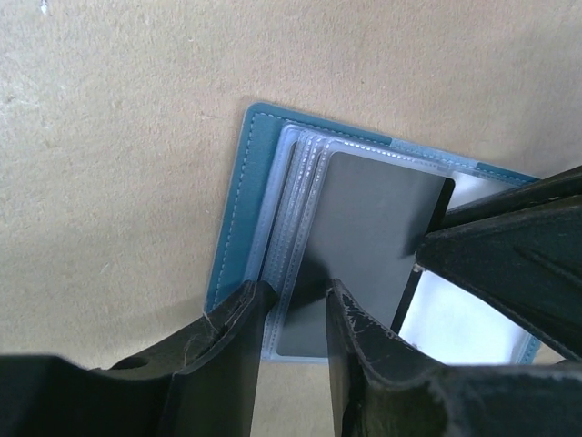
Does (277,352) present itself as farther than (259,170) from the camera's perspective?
Yes

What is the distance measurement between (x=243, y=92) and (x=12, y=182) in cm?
7.7

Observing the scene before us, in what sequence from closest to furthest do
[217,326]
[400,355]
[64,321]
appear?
[400,355]
[217,326]
[64,321]

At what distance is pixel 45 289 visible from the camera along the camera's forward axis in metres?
0.14

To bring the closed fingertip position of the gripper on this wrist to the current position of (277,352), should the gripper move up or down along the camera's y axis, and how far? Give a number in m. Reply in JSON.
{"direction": "down", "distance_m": 0.031}

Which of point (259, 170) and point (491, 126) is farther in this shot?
point (491, 126)

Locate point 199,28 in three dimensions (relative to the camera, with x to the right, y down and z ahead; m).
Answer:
(-0.029, -0.060, 0.126)

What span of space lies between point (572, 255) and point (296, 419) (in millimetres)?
144

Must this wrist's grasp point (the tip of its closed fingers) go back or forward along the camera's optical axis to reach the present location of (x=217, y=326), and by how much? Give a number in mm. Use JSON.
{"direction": "back", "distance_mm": 53}

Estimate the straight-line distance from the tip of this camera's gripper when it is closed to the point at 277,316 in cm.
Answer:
1.9

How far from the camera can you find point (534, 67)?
0.555ft

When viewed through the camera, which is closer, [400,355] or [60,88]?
[400,355]

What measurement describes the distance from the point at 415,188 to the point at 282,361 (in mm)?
95

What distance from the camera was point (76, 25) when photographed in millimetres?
117

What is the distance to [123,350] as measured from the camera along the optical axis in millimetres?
153

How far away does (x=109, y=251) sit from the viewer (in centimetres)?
14.0

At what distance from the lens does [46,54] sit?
11.7 centimetres

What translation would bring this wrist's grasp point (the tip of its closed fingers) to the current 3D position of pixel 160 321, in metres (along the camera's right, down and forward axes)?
(-0.051, 0.014, 0.005)

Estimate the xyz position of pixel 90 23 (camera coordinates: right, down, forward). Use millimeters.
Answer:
(-59, -57, 118)

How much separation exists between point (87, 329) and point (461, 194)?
16.4 cm

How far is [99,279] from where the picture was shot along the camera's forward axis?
142mm

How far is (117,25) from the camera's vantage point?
120 mm

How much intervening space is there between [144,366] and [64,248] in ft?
0.28

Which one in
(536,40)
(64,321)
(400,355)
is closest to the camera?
(400,355)

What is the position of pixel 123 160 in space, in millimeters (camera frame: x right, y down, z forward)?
(-55, -19, 132)

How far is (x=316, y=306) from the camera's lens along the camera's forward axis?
0.528 ft

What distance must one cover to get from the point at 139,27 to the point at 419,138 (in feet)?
0.36
